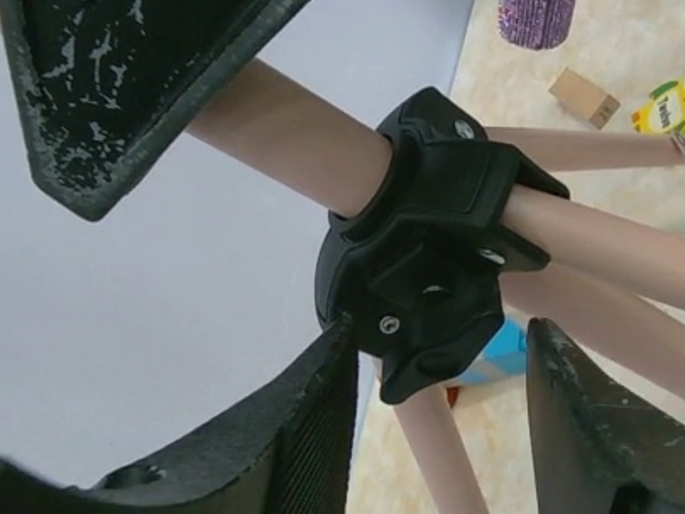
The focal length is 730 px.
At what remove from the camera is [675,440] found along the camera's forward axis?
0.269ft

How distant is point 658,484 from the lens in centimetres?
6.6

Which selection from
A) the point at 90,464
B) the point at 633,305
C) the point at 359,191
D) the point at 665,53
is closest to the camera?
the point at 359,191

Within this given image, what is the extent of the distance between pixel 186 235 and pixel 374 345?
509mm

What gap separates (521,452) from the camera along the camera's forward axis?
1.524 ft

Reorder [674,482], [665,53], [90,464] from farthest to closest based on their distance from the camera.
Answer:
[90,464] > [665,53] > [674,482]

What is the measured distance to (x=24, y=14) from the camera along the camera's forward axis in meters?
0.114

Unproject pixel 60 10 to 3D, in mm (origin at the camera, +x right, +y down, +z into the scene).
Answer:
(-41, -37, 114)

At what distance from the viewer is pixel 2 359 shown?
558mm

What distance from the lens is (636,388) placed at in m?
0.406

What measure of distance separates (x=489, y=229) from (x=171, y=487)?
0.076m

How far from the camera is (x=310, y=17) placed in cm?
75.5

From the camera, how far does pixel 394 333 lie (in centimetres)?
15.0

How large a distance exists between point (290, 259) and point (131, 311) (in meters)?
0.148

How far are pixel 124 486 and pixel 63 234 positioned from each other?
56.1 cm

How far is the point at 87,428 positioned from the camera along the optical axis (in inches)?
22.64

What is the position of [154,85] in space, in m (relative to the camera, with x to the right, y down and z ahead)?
(-0.029, -0.027, 0.120)

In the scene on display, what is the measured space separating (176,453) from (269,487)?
1.8cm

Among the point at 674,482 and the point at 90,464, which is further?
the point at 90,464

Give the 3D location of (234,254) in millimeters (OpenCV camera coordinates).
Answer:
(-92, -2, 661)

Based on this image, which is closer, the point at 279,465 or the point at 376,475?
the point at 279,465

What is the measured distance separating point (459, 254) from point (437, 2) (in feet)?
2.548
